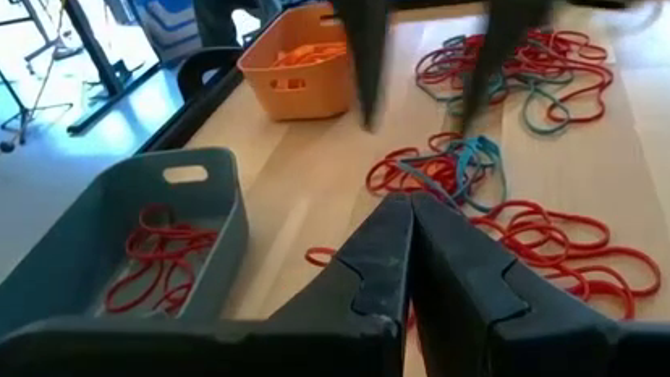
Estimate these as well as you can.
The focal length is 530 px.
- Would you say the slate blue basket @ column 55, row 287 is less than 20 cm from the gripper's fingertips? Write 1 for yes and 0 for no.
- 0
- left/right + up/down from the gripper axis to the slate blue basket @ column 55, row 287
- 19.3 cm to the left; 14.1 cm down
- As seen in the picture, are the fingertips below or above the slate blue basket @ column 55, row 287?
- above
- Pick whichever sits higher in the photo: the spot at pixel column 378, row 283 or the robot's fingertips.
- the robot's fingertips
